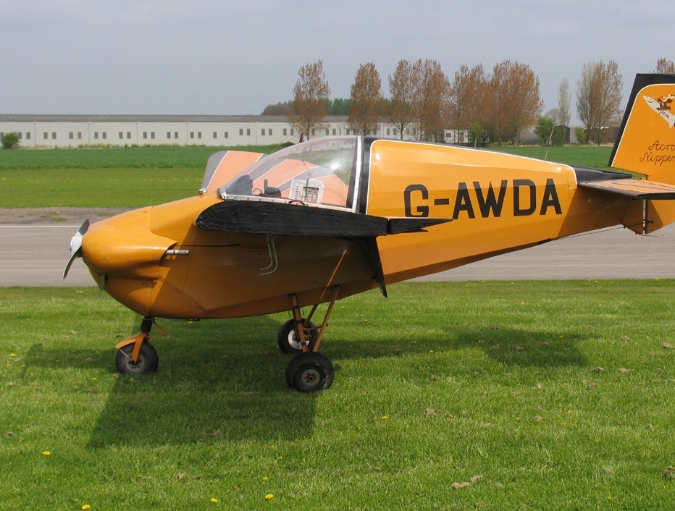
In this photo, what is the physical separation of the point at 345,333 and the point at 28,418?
4055 mm

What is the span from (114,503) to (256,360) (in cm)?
350

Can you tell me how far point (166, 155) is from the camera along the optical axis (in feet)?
245

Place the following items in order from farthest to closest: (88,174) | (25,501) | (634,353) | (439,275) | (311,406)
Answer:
(88,174)
(439,275)
(634,353)
(311,406)
(25,501)

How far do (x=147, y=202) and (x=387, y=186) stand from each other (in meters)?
20.7

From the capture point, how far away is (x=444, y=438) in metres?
6.12

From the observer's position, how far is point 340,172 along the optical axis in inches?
288

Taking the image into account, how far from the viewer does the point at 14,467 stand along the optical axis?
5.72 meters

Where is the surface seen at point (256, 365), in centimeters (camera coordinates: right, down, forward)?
(-87, 119, 837)

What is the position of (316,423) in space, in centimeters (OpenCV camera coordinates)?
(-17, 143, 656)

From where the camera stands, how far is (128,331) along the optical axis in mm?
9772

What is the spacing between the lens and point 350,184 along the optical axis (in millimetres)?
7318

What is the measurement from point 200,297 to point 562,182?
393 cm

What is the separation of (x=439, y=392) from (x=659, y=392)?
2.07 metres

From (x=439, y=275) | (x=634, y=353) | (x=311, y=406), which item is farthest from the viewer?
(x=439, y=275)

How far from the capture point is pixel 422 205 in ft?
24.8

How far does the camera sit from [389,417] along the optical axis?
666 cm

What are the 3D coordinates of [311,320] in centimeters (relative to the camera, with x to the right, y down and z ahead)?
(-34, 85, 1011)

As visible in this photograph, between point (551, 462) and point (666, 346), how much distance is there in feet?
12.1

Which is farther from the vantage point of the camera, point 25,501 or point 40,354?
point 40,354

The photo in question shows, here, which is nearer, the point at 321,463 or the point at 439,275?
the point at 321,463

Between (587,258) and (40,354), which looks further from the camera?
(587,258)

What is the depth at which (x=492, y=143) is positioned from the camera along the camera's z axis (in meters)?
46.7
